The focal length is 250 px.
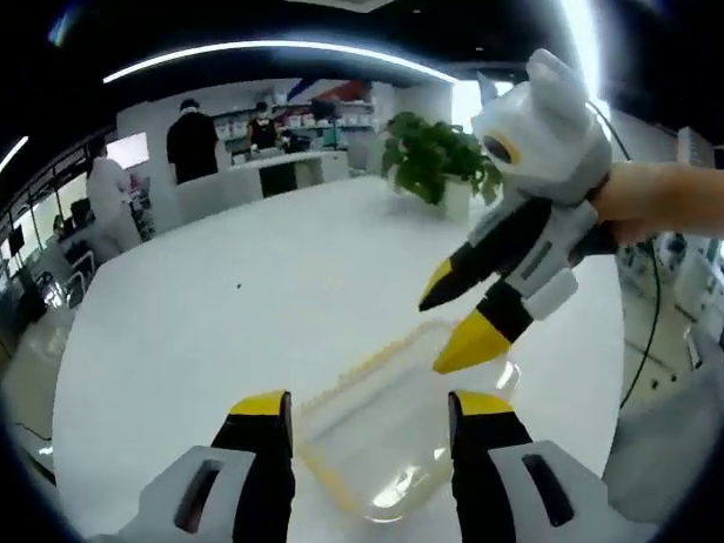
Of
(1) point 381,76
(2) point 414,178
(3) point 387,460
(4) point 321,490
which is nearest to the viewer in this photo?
(4) point 321,490

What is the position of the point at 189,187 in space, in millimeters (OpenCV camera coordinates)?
(-648, -318, 738)

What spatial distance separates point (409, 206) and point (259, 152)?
3.226 m

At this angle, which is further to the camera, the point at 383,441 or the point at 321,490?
the point at 383,441

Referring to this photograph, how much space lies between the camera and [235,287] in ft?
1.359

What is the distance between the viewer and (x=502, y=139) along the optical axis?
0.101 meters

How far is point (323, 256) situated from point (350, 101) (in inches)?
197.59

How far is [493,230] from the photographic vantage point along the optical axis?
0.163m

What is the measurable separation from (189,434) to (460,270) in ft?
1.032

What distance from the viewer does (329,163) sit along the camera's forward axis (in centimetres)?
271.0

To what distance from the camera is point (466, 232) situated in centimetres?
58.8

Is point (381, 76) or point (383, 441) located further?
point (381, 76)

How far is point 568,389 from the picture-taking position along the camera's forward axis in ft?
0.651

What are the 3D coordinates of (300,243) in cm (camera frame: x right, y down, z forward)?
(-14.1, -6.3, 55.6)

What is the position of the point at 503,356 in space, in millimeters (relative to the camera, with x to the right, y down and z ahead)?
(176, 106, 262)

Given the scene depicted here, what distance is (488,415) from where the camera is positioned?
69 mm

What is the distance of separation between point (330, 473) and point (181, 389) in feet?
0.685

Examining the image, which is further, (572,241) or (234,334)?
(234,334)

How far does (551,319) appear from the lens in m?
0.306

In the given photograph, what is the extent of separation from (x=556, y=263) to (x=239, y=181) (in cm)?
103.1

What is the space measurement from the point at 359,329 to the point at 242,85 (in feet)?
15.342

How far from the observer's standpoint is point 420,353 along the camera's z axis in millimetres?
282

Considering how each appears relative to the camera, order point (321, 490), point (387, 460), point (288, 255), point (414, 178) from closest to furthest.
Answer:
point (321, 490) → point (387, 460) → point (288, 255) → point (414, 178)
